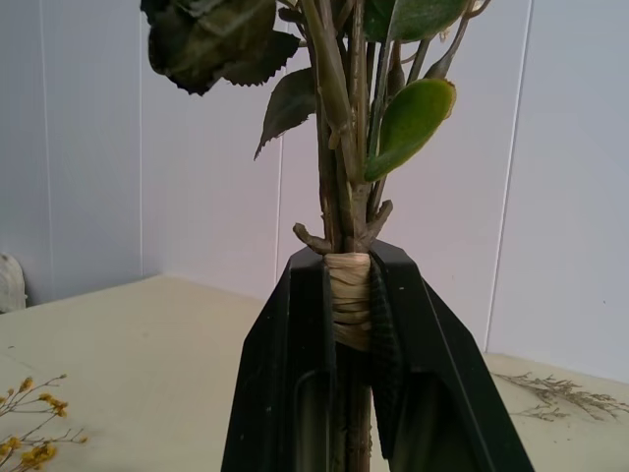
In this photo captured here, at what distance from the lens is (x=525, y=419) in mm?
437

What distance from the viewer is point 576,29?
1.718 feet

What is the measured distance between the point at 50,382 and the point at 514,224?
667 mm

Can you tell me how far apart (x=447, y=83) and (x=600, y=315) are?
2.045 ft

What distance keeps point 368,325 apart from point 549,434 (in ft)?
1.512

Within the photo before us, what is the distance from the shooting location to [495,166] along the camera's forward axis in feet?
1.928

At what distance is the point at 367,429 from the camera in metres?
0.086

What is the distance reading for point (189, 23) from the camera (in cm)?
6.7

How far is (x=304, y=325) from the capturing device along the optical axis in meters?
0.064

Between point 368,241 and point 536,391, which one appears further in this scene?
point 536,391

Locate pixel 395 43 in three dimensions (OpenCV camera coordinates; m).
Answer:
(0.018, -0.040, 0.081)

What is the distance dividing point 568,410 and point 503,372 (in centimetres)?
9.6

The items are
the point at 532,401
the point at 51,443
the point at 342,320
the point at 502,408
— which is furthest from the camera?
the point at 532,401

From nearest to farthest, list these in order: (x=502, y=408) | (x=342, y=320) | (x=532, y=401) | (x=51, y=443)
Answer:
(x=502, y=408)
(x=342, y=320)
(x=51, y=443)
(x=532, y=401)

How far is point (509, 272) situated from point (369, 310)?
0.592 meters

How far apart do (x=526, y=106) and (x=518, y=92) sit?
23mm

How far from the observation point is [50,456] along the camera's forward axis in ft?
1.143

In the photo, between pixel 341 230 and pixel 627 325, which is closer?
pixel 341 230

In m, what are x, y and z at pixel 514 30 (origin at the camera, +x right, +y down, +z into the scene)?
(0.298, -0.293, 0.556)

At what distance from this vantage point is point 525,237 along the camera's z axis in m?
0.578

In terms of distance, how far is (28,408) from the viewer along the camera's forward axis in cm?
41.8

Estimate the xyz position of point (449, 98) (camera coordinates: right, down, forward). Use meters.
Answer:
(0.027, -0.025, 0.073)

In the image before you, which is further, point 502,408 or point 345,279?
point 345,279
